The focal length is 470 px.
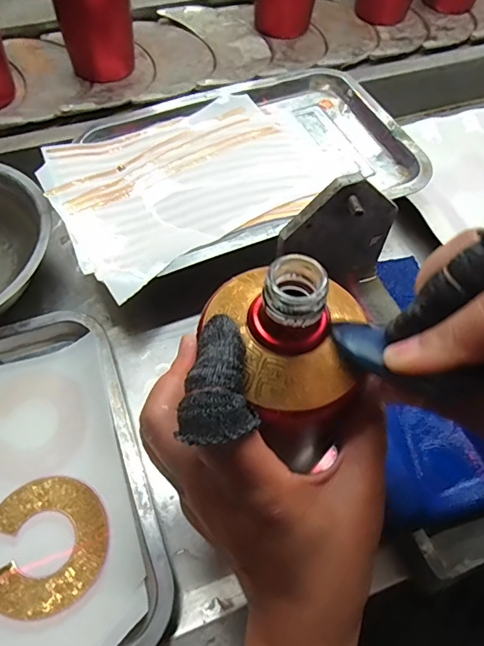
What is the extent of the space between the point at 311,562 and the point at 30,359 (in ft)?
0.940

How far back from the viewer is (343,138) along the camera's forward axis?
18.51 inches

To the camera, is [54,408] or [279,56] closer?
[54,408]

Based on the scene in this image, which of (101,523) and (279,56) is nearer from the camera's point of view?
(101,523)

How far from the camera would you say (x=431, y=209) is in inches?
18.16

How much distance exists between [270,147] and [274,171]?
31 mm

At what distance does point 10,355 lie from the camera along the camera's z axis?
0.383 meters

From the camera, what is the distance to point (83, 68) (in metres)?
0.548

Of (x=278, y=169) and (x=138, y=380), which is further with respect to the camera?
(x=278, y=169)

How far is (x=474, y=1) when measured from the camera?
0.694 meters

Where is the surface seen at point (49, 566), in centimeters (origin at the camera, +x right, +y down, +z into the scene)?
(-12.6, 15.9, 30.5)

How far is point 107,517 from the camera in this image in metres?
0.319

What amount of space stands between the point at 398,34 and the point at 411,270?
38.2cm

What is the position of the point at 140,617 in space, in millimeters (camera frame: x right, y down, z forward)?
(-62, 179, 285)

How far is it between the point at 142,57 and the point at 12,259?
33.1 cm

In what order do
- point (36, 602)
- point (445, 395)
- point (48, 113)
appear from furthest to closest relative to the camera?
point (48, 113) → point (36, 602) → point (445, 395)

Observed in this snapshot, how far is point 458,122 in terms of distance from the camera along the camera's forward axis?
539mm

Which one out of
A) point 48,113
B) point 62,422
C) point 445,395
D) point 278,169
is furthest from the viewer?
point 48,113

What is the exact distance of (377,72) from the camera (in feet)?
1.913

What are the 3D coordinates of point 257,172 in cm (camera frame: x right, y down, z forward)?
(1.5, -14.4, 44.7)

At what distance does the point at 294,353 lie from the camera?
0.194m

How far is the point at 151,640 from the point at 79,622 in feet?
0.151

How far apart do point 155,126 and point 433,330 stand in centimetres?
38.7
